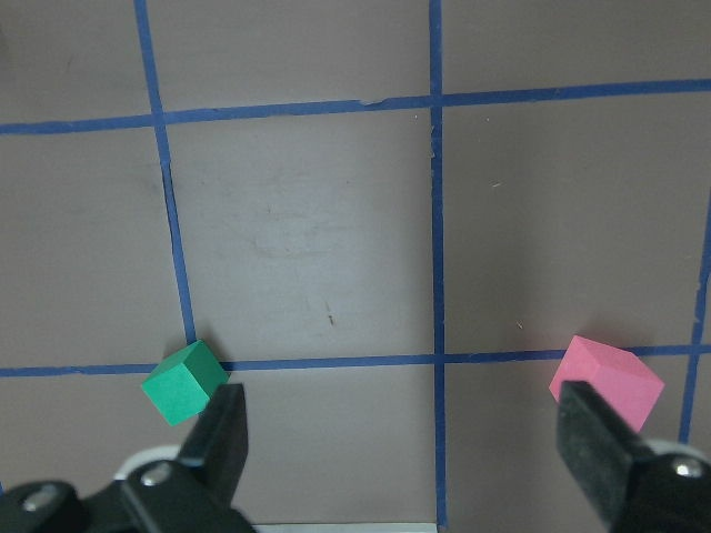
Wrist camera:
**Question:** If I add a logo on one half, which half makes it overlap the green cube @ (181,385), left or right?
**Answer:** Left.

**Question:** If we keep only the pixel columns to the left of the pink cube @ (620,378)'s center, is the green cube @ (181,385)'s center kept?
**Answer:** Yes.

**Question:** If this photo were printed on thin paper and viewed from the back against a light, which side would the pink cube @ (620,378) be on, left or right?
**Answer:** Left.

